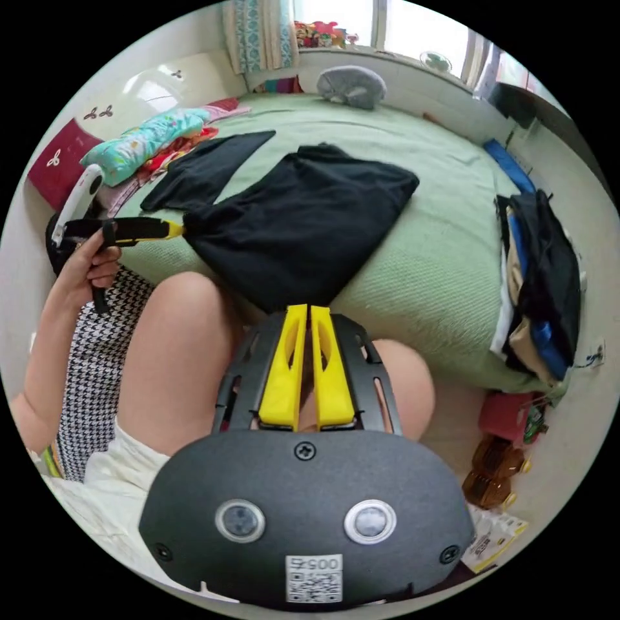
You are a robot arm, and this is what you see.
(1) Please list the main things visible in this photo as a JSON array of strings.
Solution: ["bed with green cover", "black clothing", "grippers with yellow tips", "person's hand and legs", "pile of folded clothes", "turquoise patterned fabric item", "grey cushion-like item", "curtain", "window", "houndstooth fabric"]
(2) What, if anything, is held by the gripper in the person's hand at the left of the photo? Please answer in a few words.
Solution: A piece of black fabric.
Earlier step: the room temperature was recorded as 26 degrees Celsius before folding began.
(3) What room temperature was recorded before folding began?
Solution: The recorded room temperature was 26 degrees Celsius.
(4) How far is the green bed at pixel (425,259) to point (390,212)?
Solution: Roughly 103 millimetres.
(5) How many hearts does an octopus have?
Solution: An octopus has three hearts.
(6) How much distance separates the camera from the green bed at pixel (425,259)?
Solution: Somewhere near 246 millimetres.
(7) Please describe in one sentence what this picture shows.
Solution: A seated person uses a hand-held gripper with yellow tips on black clothing lying on a bed with a green cover, while a second gripper with yellow jaws is in the foreground.
